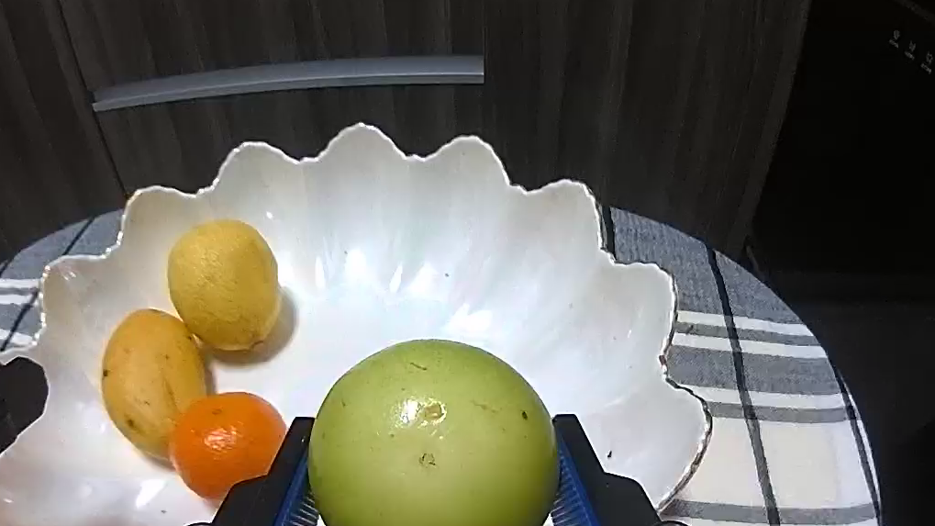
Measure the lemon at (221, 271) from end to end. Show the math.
Actual span ≈ 6.3 cm
Edge pixels: (214, 219), (233, 354)
Span in the image = √((233 − 214)² + (354 − 219)²) = 136 px
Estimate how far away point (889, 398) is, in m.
0.415
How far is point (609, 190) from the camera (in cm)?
77.6
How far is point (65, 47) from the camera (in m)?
0.652
